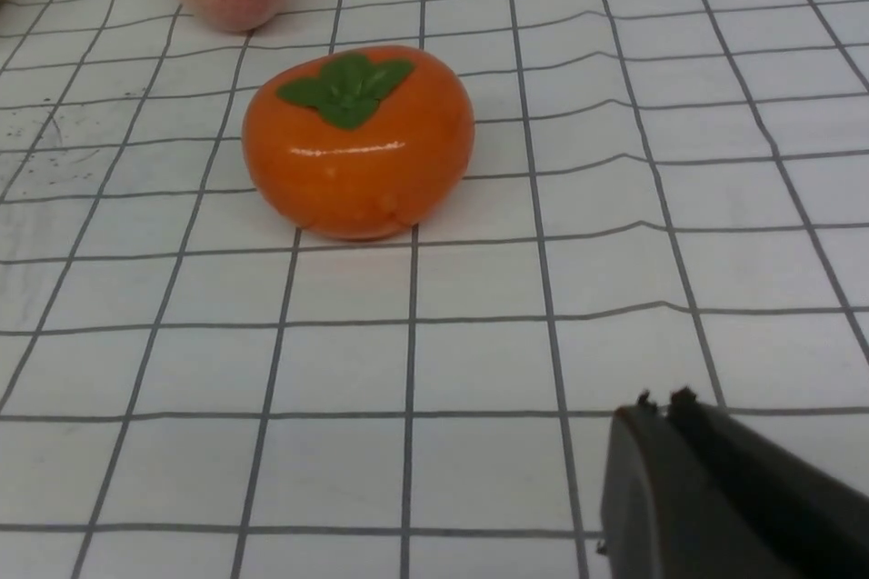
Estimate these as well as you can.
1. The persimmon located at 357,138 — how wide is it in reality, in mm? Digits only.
84
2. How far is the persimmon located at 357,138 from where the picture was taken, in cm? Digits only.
28.4
